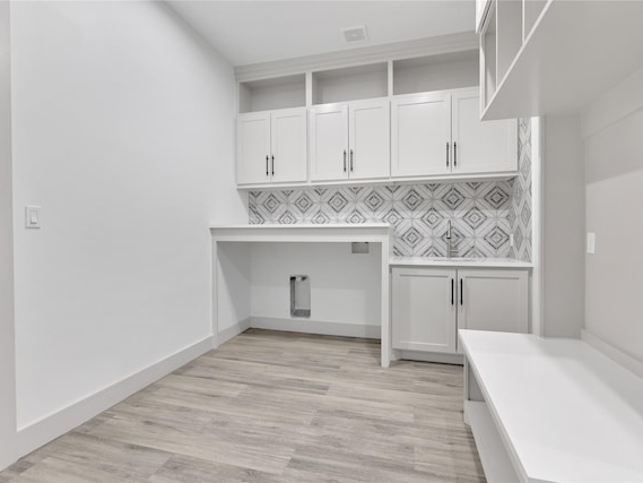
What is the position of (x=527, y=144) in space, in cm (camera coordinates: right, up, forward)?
(150, 71, 255)

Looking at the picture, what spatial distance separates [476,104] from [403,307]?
5.69 feet

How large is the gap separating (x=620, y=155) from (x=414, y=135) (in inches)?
71.1

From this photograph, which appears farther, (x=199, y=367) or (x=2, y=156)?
(x=199, y=367)

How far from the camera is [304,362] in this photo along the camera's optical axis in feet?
8.92

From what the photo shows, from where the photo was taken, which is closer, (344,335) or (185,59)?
(185,59)

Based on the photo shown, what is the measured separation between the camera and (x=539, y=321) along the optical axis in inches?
64.4

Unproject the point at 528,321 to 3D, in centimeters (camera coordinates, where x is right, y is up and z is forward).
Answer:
(144, -56, 242)

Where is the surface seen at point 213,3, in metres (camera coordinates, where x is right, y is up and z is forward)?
(-0.77, 1.69, 2.47)

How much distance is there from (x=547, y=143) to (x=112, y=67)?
7.89 ft

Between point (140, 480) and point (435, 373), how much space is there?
6.22 feet

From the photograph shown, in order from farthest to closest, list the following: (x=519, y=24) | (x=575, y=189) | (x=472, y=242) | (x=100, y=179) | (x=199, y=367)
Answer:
(x=472, y=242) → (x=199, y=367) → (x=100, y=179) → (x=575, y=189) → (x=519, y=24)

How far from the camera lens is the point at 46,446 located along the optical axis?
1.65 metres

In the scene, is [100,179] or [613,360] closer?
[613,360]

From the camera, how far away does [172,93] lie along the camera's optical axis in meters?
2.55

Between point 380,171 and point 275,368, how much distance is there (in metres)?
1.86

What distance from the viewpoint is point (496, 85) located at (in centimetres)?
140

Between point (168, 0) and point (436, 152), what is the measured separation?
7.59 ft

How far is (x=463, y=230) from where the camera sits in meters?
3.13

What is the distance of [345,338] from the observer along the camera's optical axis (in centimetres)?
334

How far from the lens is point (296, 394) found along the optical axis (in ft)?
7.13

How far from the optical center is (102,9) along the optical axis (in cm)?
199

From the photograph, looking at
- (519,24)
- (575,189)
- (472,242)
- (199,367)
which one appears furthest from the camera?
(472,242)
